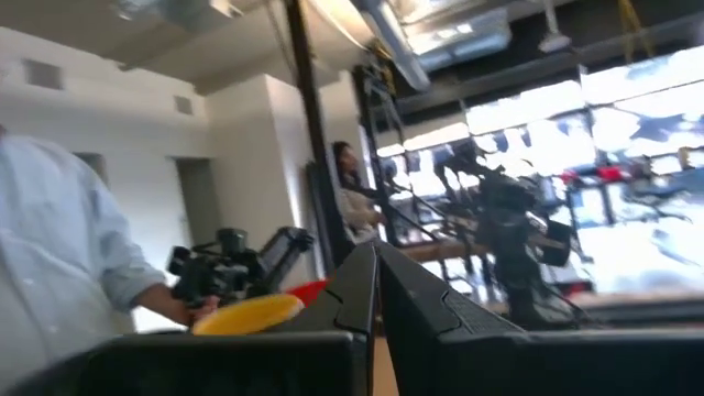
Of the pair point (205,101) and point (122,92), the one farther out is point (205,101).
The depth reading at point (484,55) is 3.8 m.
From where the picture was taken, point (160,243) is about 3.3 m away.
